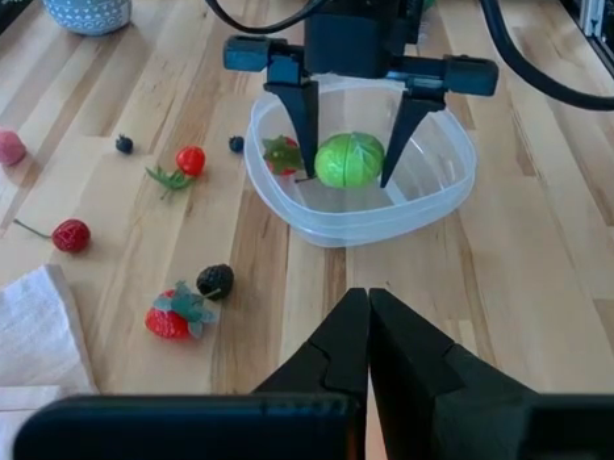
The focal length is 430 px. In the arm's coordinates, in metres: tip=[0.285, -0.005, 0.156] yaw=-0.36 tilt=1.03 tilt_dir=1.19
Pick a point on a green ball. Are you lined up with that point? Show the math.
Green ball: at (351, 153)
Spot straight below the gripper: (345, 459)
Offset right in the picture ~ 0.003 m
Offset up in the picture ~ 0.176 m
Picture right, in the arm's axes = (cos(yaw), sin(yaw)) = (cos(-0.36), sin(-0.36)) = (0.936, -0.352)
Picture up, in the arm's axes = (-sin(yaw), cos(yaw)) = (0.352, 0.936)
Move = offset right * picture right + offset up * picture up = 0.003 * (0.936, -0.352) + 0.176 * (0.352, 0.936) = (0.065, 0.164) m
Target = tip + move = (0.285, -0.005) + (0.065, 0.164) = (0.350, 0.159) m
Distance to move = sqrt(0.065**2 + 0.164**2) = 0.176 m
Lined up (within 0.02 m)? 0.176 >= 0.02, so no
